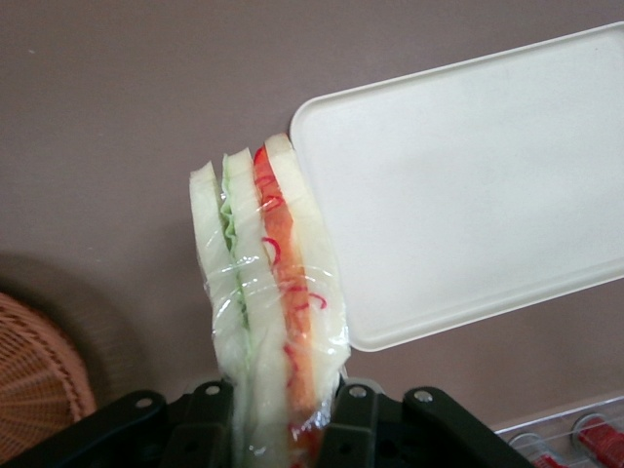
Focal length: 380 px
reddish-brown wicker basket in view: Yes.
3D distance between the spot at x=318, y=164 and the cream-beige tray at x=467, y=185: 0.159 m.
